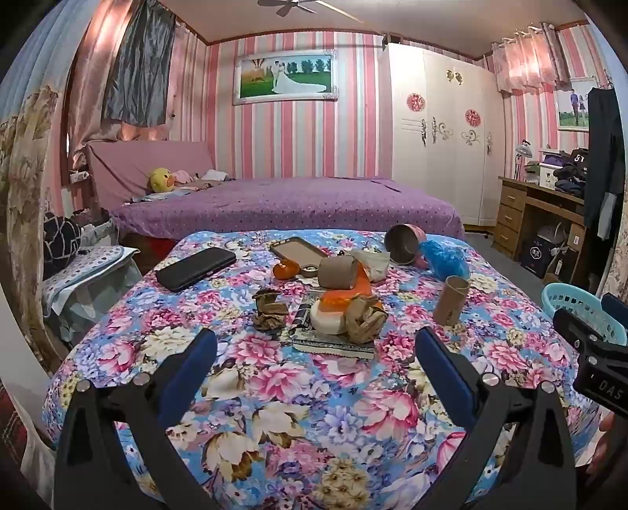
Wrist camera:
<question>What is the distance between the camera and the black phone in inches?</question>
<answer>15.6</answer>
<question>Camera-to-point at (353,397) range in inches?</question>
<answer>7.4</answer>
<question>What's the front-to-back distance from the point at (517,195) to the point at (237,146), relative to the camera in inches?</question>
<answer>48.5</answer>
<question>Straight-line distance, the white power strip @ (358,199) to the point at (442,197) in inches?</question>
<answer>not in frame</answer>
